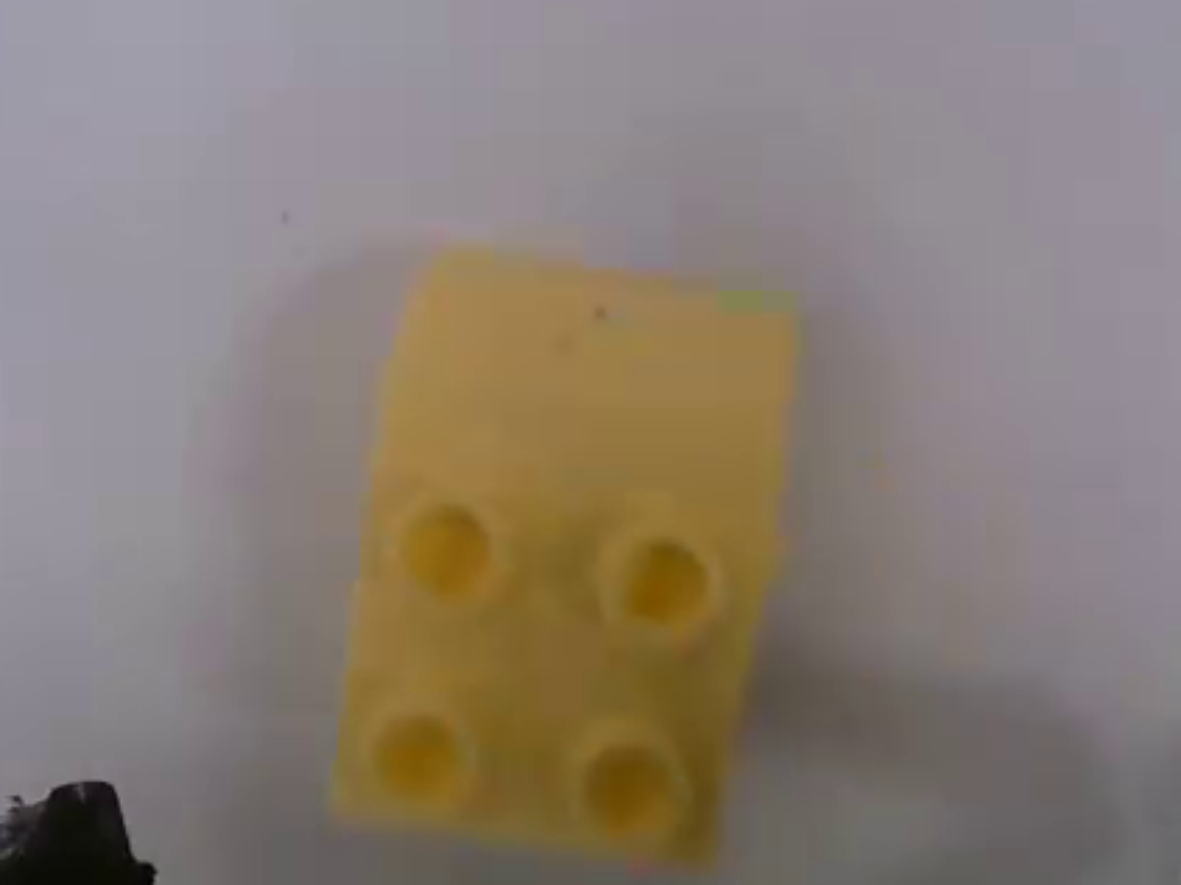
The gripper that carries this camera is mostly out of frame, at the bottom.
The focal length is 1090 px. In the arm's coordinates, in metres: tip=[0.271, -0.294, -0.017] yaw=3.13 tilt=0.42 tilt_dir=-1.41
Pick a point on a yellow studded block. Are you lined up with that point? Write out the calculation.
Yellow studded block: pixel (568, 545)
Where the gripper would land: (657, 852)
Gap right in the picture ~ -0.006 m
Gap up in the picture ~ 0.028 m
Picture right, in the arm's axes = (cos(yaw), sin(yaw)) = (cos(3.13), sin(3.13)) = (-1.000, 0.012)
Picture up, in the arm's axes = (-sin(yaw), cos(yaw)) = (-0.012, -1.000)
Move = gap right * picture right + gap up * picture up = -0.006 * (-1.000, 0.012) + 0.028 * (-0.012, -1.000) = (0.006, -0.028) m
New position = tip + move = (0.271, -0.294) + (0.006, -0.028) = (0.277, -0.322) m
Length of the move = sqrt(0.006**2 + (-0.028)**2) = 0.029 m
Lined up (within 0.02 m)? 0.029 >= 0.02, so no
